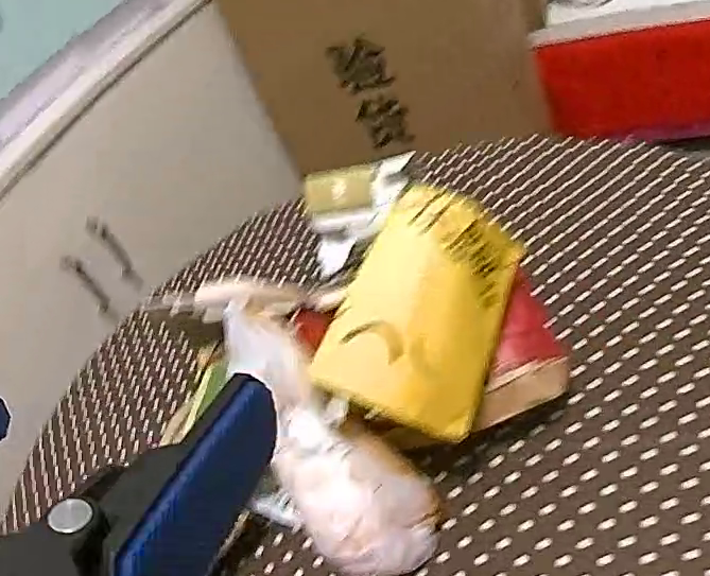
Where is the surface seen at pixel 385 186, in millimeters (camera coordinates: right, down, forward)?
(20, -66, 421)

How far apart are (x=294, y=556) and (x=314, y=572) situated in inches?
0.61

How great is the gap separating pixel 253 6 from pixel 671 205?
2.983 feet

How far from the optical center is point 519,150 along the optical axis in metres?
0.445

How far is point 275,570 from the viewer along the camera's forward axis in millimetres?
295

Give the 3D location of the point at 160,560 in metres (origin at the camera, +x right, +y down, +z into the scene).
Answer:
(-0.029, 0.037, 0.082)

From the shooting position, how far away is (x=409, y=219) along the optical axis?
260 mm

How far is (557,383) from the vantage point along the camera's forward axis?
27.1 centimetres

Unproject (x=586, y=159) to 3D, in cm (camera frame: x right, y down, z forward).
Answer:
(15.3, -8.5, 40.9)

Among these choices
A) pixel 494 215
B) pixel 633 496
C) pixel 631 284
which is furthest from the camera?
pixel 494 215

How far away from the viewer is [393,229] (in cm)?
26.0

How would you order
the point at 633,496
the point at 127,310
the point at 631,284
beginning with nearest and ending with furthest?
the point at 633,496 → the point at 631,284 → the point at 127,310

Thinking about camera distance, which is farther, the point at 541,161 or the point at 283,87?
the point at 283,87

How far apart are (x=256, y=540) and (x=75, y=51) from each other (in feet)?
2.937

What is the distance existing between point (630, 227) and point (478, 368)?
0.154m

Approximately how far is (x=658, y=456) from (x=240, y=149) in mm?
1021

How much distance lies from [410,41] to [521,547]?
92.3 cm

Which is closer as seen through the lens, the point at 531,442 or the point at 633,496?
the point at 633,496

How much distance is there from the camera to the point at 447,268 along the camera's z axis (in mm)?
255

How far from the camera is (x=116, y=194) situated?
2.996 ft

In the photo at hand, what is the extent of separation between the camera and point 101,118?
884 mm

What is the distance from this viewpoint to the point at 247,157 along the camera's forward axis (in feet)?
3.881

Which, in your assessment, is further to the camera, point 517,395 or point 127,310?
point 127,310
